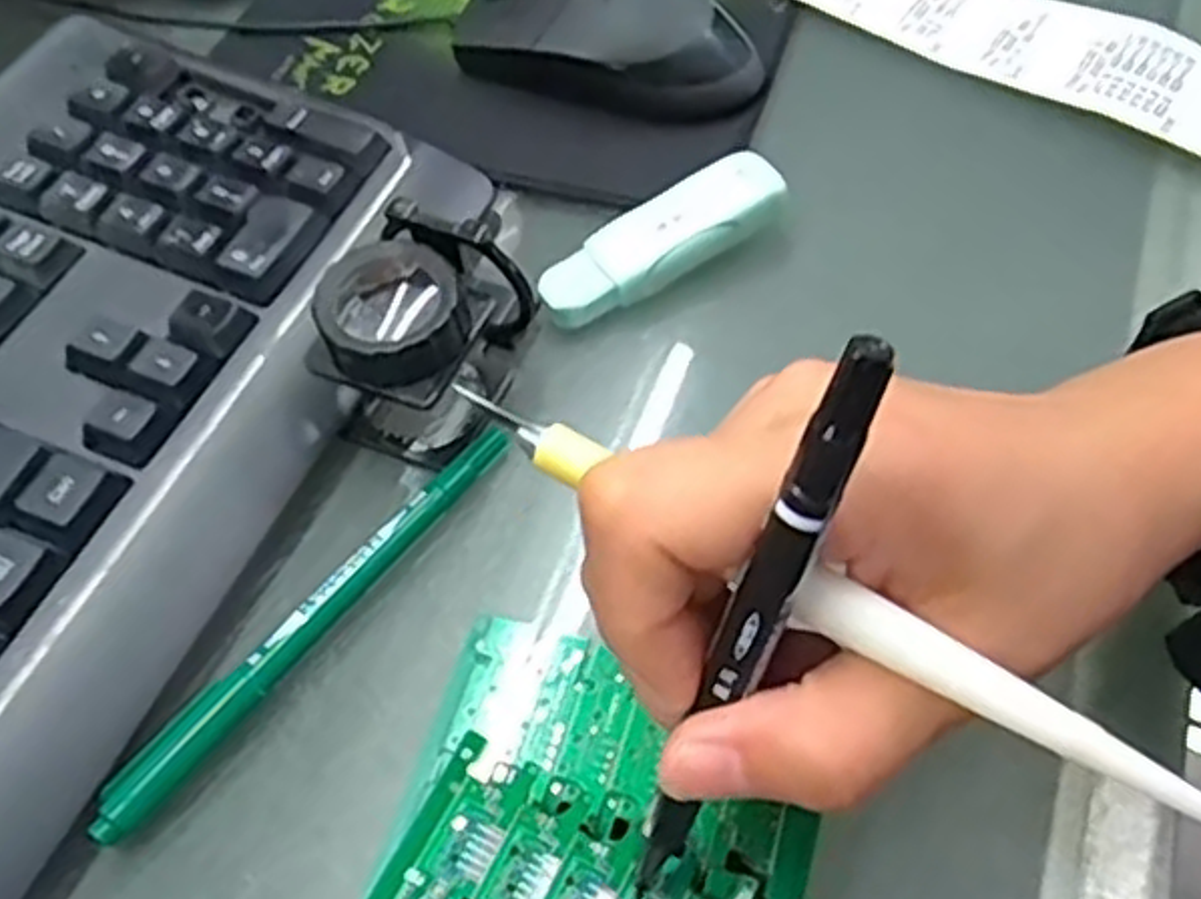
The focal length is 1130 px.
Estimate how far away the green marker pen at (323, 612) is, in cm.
29.9
